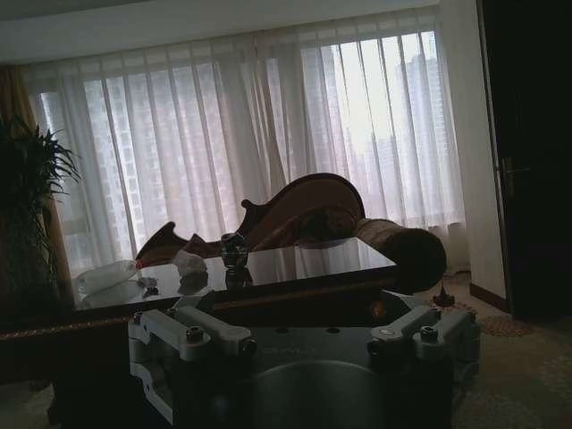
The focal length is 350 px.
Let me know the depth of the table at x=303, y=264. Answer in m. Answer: The estimated depth of the table at x=303, y=264 from the camera is 0.900 m.
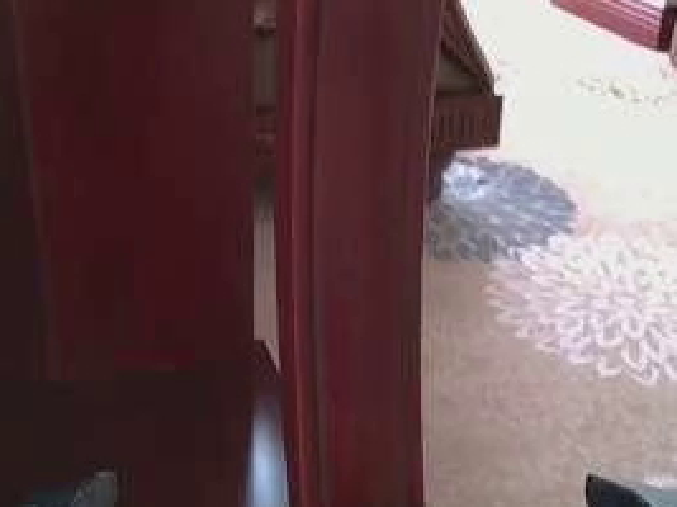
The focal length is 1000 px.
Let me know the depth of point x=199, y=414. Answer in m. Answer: The estimated depth of point x=199, y=414 from the camera is 0.844 m.
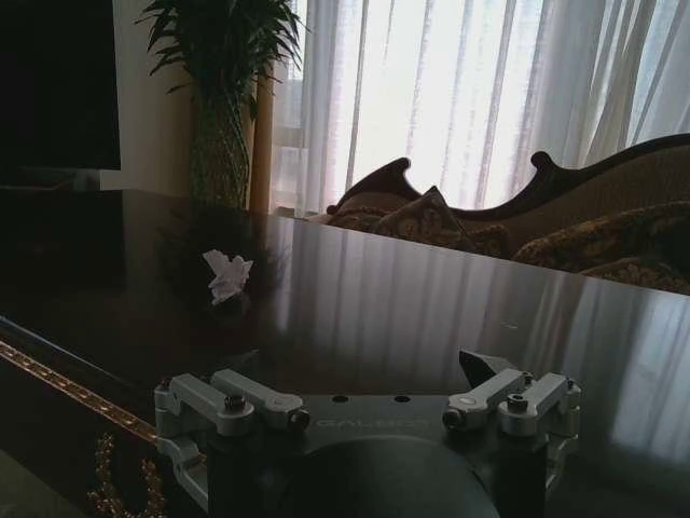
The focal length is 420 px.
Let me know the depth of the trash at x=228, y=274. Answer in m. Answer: The estimated depth of the trash at x=228, y=274 from the camera is 0.335 m.
